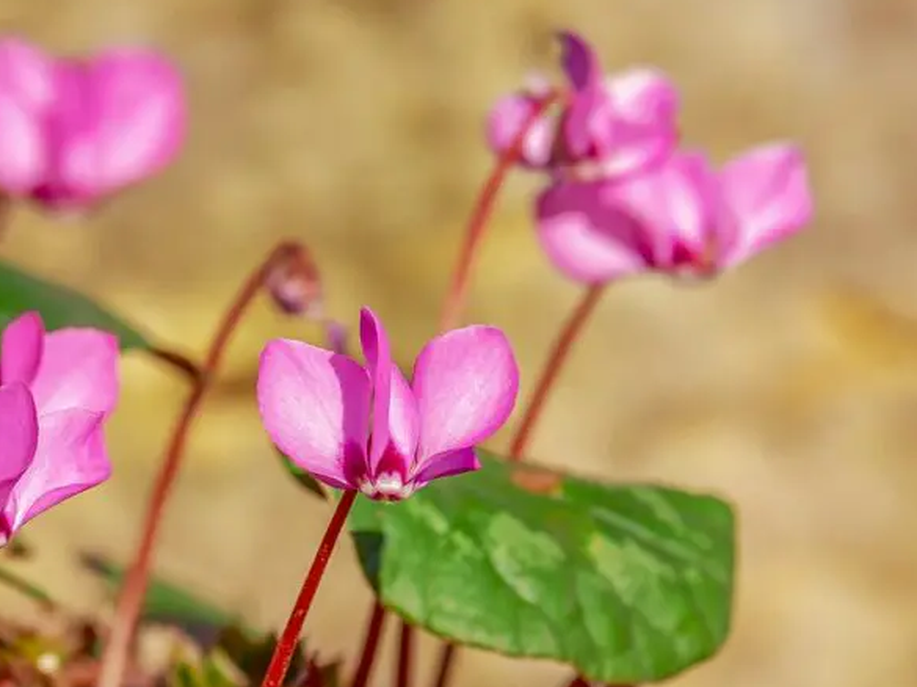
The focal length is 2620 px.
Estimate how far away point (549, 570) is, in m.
0.237
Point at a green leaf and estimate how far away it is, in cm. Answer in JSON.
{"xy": [555, 568], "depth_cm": 23.8}
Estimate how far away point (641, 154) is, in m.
0.267
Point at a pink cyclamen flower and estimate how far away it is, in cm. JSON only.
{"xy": [674, 215], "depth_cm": 27.1}
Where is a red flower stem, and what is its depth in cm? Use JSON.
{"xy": [452, 320], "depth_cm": 26.6}
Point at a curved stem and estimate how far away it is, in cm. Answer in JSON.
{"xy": [160, 499], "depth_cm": 26.5}
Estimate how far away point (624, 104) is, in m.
0.268
